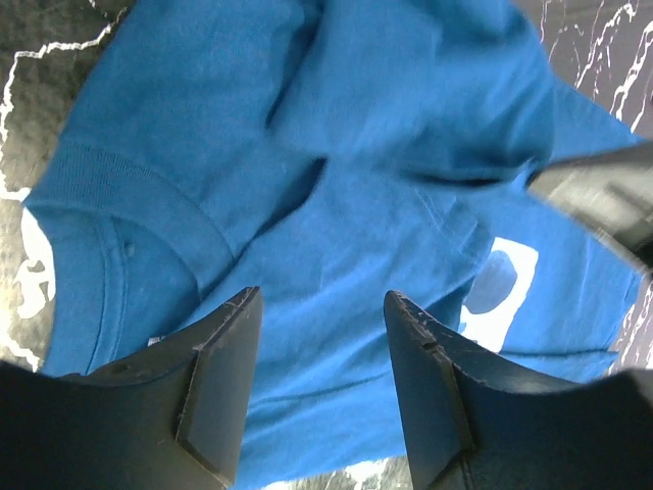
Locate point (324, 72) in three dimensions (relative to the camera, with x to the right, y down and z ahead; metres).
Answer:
(-0.001, -0.080, 0.181)

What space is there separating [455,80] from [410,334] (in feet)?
0.517

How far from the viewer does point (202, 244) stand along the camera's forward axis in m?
0.187

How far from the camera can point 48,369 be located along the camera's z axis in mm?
171

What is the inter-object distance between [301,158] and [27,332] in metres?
0.142

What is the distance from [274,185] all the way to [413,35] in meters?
0.101

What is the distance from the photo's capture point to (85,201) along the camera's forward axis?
15.0 centimetres

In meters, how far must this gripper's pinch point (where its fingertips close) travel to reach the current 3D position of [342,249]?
0.079

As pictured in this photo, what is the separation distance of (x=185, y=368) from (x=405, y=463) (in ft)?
1.128

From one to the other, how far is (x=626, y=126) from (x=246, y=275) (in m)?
0.377

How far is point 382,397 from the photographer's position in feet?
0.988

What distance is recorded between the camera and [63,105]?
14.6 cm

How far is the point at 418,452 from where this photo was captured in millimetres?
100

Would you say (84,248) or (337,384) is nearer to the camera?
(84,248)

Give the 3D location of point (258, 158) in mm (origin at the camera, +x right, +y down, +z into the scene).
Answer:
(-33, -43, 188)

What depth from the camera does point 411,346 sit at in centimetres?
11.0

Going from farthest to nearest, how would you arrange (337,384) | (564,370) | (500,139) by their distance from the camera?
(564,370) > (337,384) > (500,139)

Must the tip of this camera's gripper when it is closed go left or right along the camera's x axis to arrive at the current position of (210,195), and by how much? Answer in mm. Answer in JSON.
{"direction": "left", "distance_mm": 52}

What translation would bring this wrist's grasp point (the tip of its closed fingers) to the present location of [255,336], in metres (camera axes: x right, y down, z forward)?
(-0.023, 0.011, -0.011)

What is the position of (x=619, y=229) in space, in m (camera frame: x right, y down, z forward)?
(0.155, -0.010, 0.209)

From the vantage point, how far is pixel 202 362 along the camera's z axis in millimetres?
82

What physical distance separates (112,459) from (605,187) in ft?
0.751

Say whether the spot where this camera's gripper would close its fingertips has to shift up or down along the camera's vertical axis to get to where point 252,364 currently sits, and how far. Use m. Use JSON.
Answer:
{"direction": "down", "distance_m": 0.020}

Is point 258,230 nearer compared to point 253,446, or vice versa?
point 258,230

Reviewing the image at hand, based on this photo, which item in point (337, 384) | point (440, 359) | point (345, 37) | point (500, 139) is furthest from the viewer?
point (337, 384)

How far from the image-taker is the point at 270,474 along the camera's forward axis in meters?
0.265

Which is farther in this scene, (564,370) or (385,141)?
(564,370)
